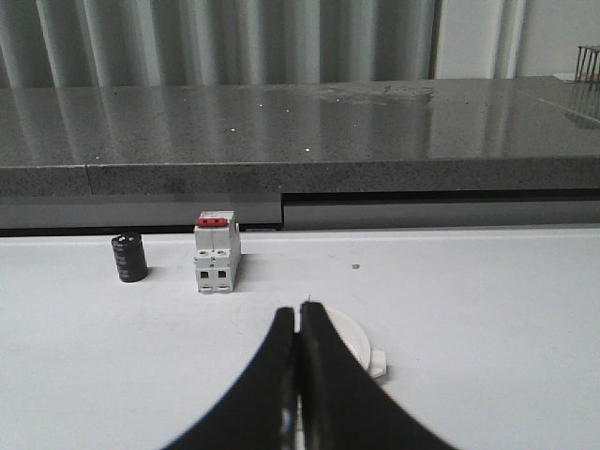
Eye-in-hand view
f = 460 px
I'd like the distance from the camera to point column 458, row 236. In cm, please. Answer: The camera is 57.1cm from point column 458, row 236.
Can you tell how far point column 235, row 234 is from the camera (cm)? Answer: 49.5cm from the camera.
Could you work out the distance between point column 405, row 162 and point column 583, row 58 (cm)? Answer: 74.9cm or so.
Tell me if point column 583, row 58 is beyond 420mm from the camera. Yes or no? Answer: Yes.
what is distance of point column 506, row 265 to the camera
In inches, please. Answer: Its depth is about 20.1in.
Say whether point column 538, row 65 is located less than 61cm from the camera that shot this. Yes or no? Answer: No.
